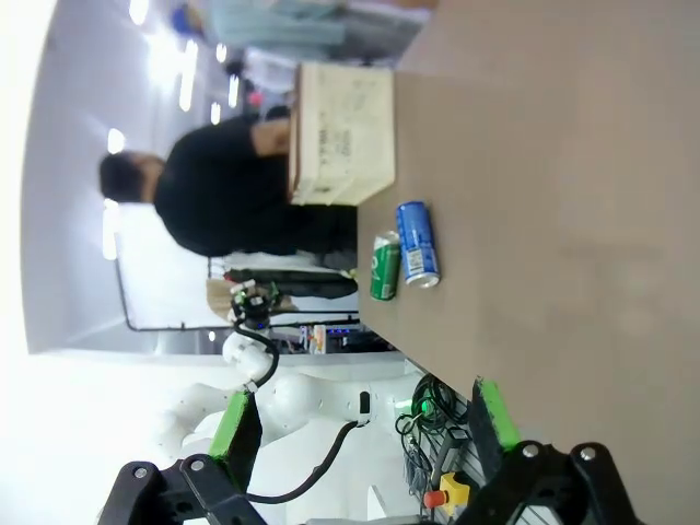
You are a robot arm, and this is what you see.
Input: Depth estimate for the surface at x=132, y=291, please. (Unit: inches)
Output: 88.6 inches
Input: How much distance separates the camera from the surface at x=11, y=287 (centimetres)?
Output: 146.5 centimetres
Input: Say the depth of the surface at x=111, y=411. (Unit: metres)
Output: 1.576 metres
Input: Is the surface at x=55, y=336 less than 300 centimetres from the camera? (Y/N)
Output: Y
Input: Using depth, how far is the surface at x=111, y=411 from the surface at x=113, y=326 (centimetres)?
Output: 91.7 centimetres
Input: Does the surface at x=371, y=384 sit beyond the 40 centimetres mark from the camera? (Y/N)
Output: Y
